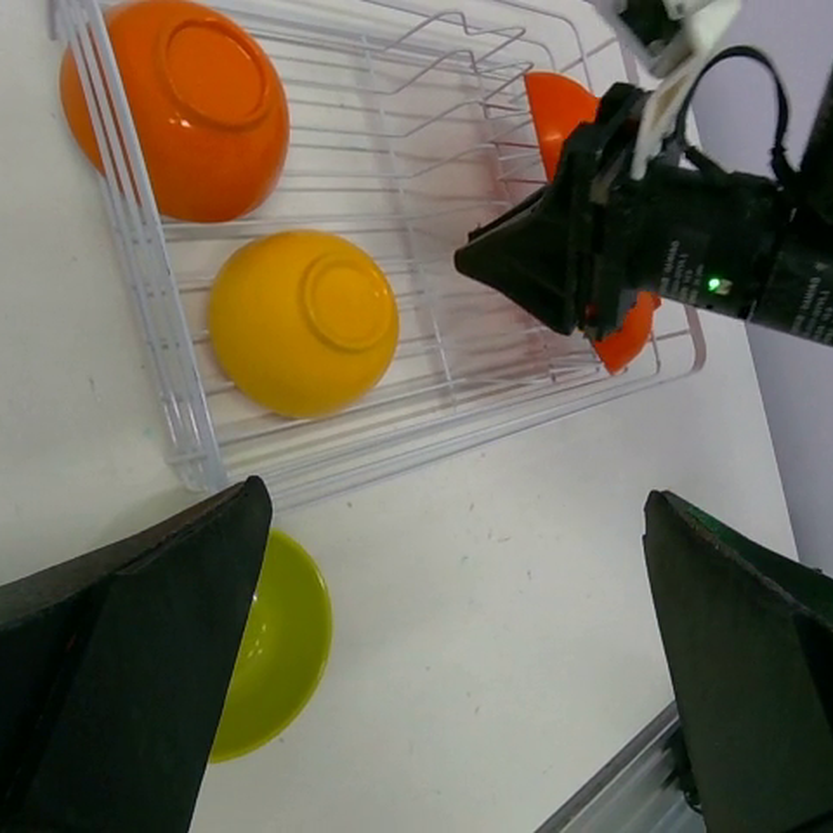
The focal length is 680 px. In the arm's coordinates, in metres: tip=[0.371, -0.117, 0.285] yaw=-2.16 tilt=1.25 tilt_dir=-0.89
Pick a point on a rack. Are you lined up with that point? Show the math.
Rack: pixel (412, 134)
Going straight down, the gripper lands at: (122, 550)
Error right in the image ≈ 0.156 m
Error up in the image ≈ 0.321 m
Image right, in the arm's axes = (cos(yaw), sin(yaw)) = (cos(-2.16), sin(-2.16)) = (-0.556, -0.831)
Image up, in the arm's axes = (-sin(yaw), cos(yaw)) = (0.831, -0.556)
Move = error right × image right + error up × image up = 0.156 × (-0.556, -0.831) + 0.321 × (0.831, -0.556) = (0.180, -0.308) m
Goal = tip + move = (0.371, -0.117) + (0.180, -0.308) = (0.551, -0.425) m
Length of the move = √(0.180² + (-0.308)²) = 0.357 m
Lined up (within 0.02 m)? 0.357 ≥ 0.02, so no
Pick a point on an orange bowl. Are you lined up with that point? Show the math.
Orange bowl: pixel (203, 91)
Going straight down, the gripper lands at: (122, 550)
Error right in the image ≈ -0.014 m (as if seen from straight overhead; perspective puts the point's pixel right of the landing spot)
Error up in the image ≈ 0.219 m
Image right, in the arm's axes = (cos(yaw), sin(yaw)) = (cos(-2.16), sin(-2.16)) = (-0.556, -0.831)
Image up, in the arm's axes = (-sin(yaw), cos(yaw)) = (0.831, -0.556)
Move = error right × image right + error up × image up = -0.014 × (-0.556, -0.831) + 0.219 × (0.831, -0.556) = (0.190, -0.110) m
Goal = tip + move = (0.371, -0.117) + (0.190, -0.110) = (0.561, -0.227) m
Length of the move = √(0.190² + (-0.110)²) = 0.220 m
Lined up (within 0.02 m)? 0.220 ≥ 0.02, so no
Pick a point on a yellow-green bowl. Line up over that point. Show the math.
Yellow-green bowl: pixel (285, 642)
Going straight down, the gripper lands at: (122, 550)
Error right in the image ≈ 0.085 m
Error up in the image ≈ -0.046 m
Image right, in the arm's axes = (cos(yaw), sin(yaw)) = (cos(-2.16), sin(-2.16)) = (-0.556, -0.831)
Image up, in the arm's axes = (-sin(yaw), cos(yaw)) = (0.831, -0.556)
Move = error right × image right + error up × image up = 0.085 × (-0.556, -0.831) + (-0.046) × (0.831, -0.556) = (-0.085, -0.045) m
Goal = tip + move = (0.371, -0.117) + (-0.085, -0.045) = (0.286, -0.162) m
Length of the move = √((-0.085)² + (-0.045)²) = 0.096 m
Lined up before moving (within 0.02 m)? 0.096 ≥ 0.02, so no
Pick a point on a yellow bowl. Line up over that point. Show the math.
Yellow bowl: pixel (304, 320)
Going straight down, the gripper lands at: (122, 550)
Error right in the image ≈ 0.052 m
Error up in the image ≈ 0.118 m
Image right, in the arm's axes = (cos(yaw), sin(yaw)) = (cos(-2.16), sin(-2.16)) = (-0.556, -0.831)
Image up, in the arm's axes = (-sin(yaw), cos(yaw)) = (0.831, -0.556)
Move = error right × image right + error up × image up = 0.052 × (-0.556, -0.831) + 0.118 × (0.831, -0.556) = (0.069, -0.109) m
Goal = tip + move = (0.371, -0.117) + (0.069, -0.109) = (0.440, -0.226) m
Length of the move = √(0.069² + (-0.109)²) = 0.129 m
Lined up before moving (within 0.02 m)? 0.129 ≥ 0.02, so no
